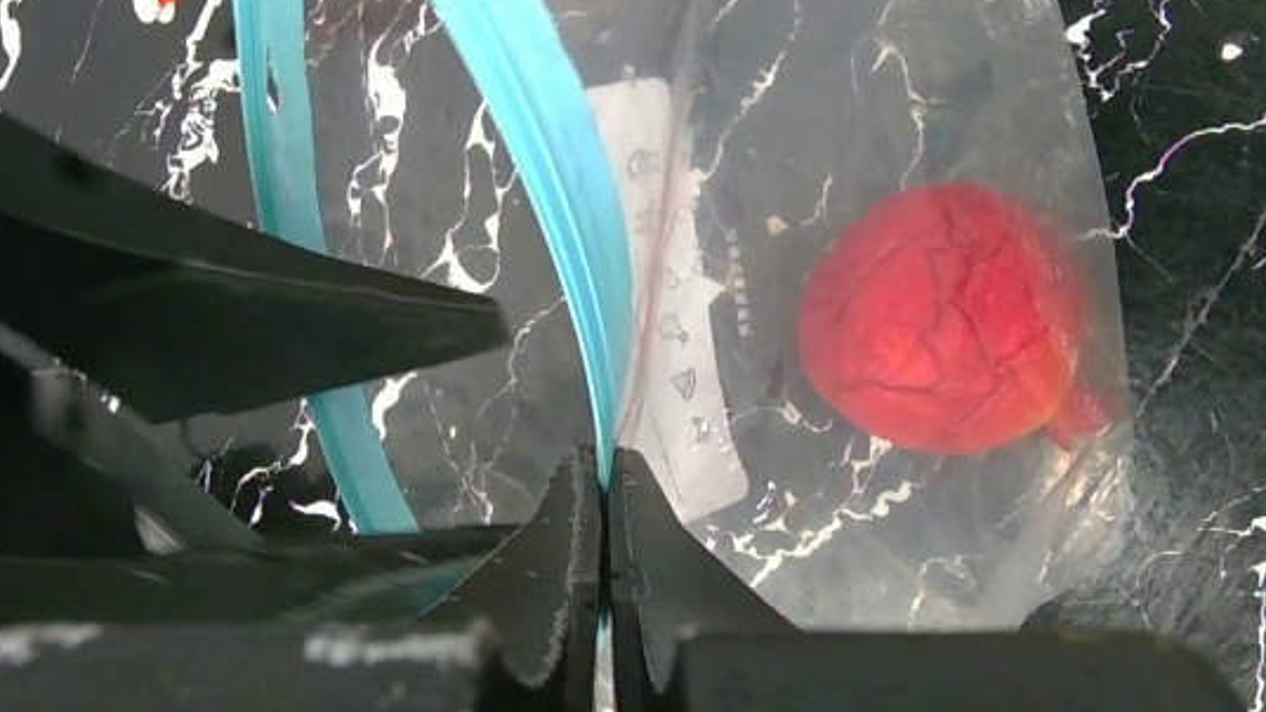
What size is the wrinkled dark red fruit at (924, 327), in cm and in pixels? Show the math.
Real size ≈ 7.7 cm
Edge pixels: (800, 350), (1083, 300)
Size in the image = √((1083 - 800)² + (350 - 300)²) = 287 px
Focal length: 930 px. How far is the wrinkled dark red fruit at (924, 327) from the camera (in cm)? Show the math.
Distance from the camera = focal length × real size / size in the image = 930 × 7.7 / 287 = 25.0 cm
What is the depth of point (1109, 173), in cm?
24.8
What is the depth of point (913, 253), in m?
0.263
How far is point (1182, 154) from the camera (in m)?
0.241
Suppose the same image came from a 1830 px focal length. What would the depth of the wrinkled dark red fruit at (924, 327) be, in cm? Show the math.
Distance from the camera = focal length × real size / size in the image = 1830 × 7.7 / 287 = 49.1 cm
